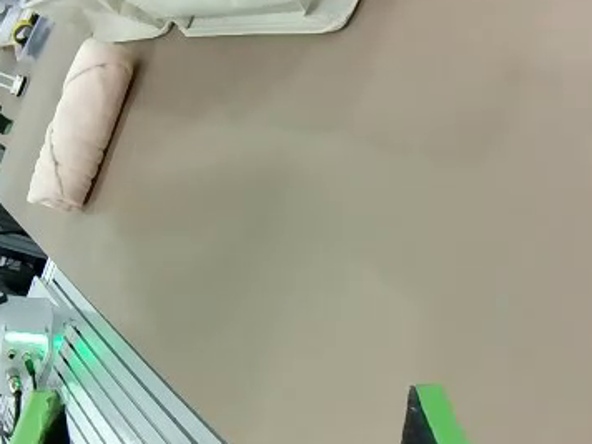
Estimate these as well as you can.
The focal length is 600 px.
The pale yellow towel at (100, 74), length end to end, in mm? 208 mm
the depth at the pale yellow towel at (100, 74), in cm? 68.6 cm
